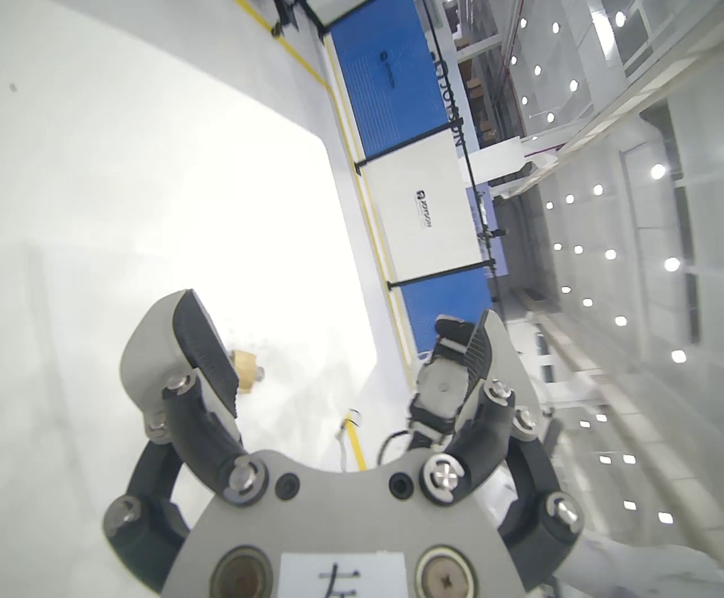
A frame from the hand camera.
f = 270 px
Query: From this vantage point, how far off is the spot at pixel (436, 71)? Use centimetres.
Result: 241.5 centimetres
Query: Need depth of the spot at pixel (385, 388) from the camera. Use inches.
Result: 106.5 inches
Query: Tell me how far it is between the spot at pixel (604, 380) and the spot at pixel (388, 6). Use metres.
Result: 9.525 metres
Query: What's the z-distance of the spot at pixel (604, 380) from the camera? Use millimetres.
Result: 7047 millimetres
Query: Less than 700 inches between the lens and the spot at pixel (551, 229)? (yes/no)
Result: yes
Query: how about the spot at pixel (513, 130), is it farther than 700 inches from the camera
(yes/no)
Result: no
